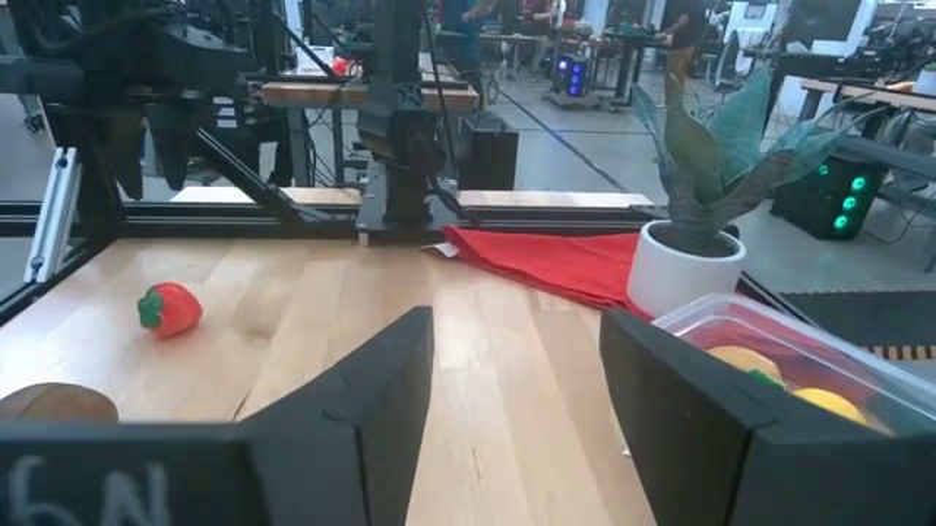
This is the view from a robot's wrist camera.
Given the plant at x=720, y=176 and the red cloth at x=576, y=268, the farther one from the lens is the red cloth.
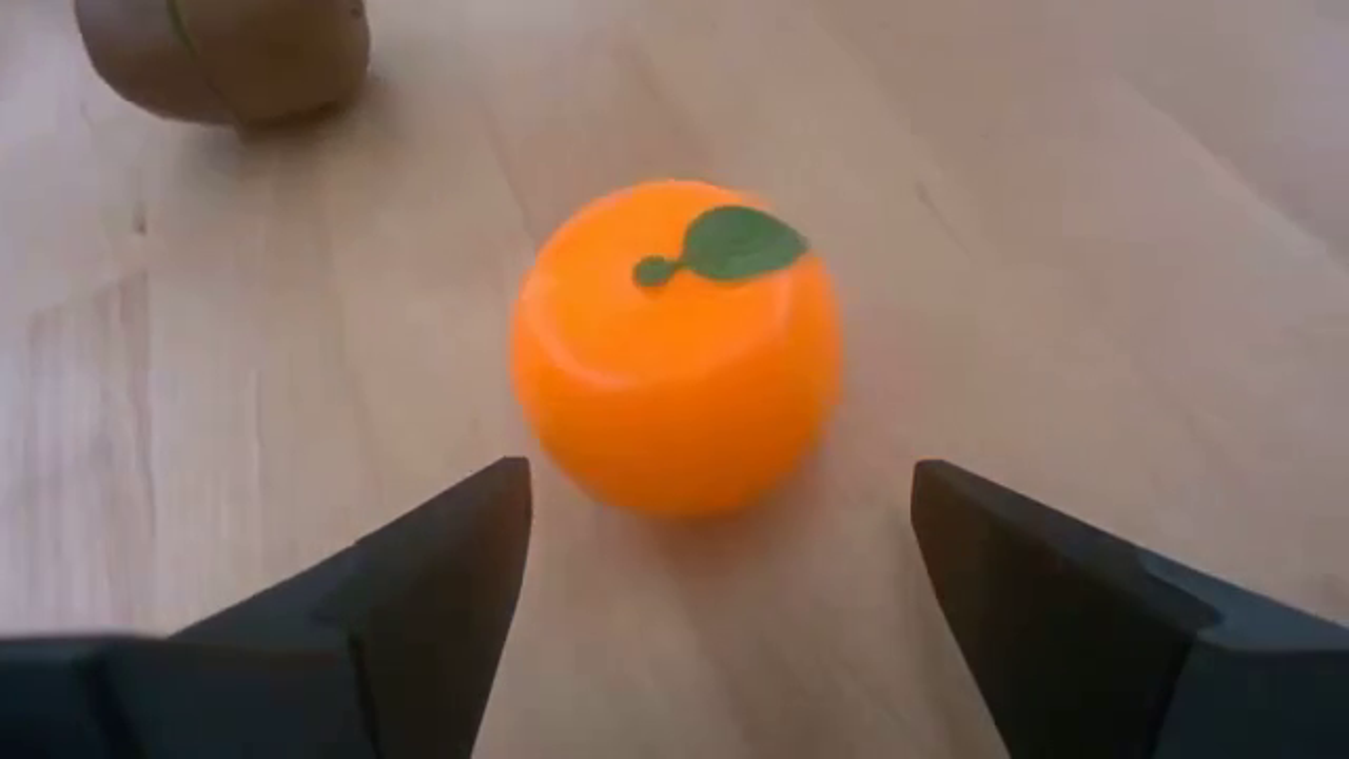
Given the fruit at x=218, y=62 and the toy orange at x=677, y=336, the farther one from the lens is the fruit.
